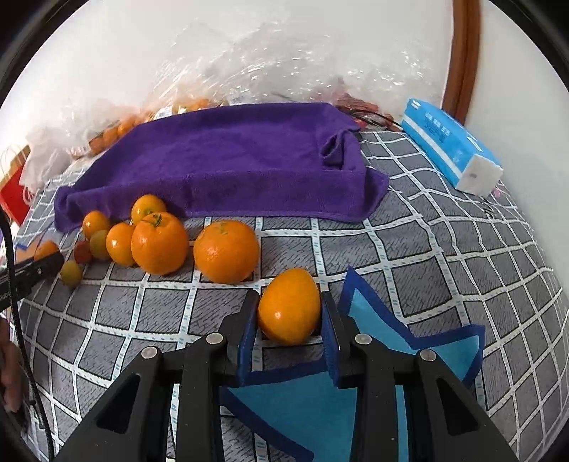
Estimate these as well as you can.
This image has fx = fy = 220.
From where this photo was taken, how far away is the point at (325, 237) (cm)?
15.6 centimeters or so.
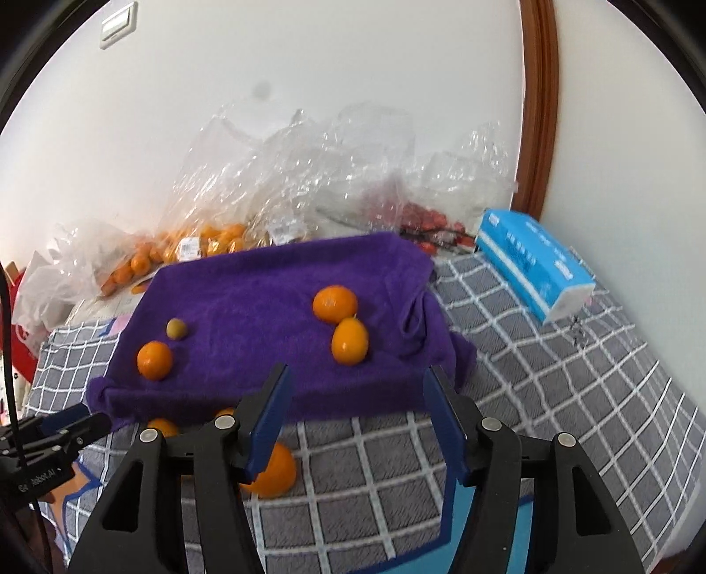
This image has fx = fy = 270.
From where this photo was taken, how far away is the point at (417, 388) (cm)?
18.8 centimeters or so.
